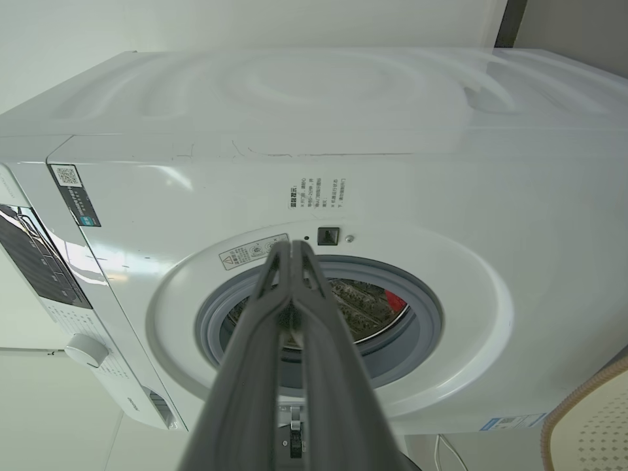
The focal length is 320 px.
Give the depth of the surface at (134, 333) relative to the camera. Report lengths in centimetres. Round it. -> 41cm
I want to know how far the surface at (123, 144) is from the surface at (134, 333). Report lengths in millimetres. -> 260mm
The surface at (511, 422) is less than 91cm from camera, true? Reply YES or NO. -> YES
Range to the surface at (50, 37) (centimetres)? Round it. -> 64cm
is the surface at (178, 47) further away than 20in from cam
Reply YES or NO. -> YES
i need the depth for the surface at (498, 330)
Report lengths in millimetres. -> 452mm
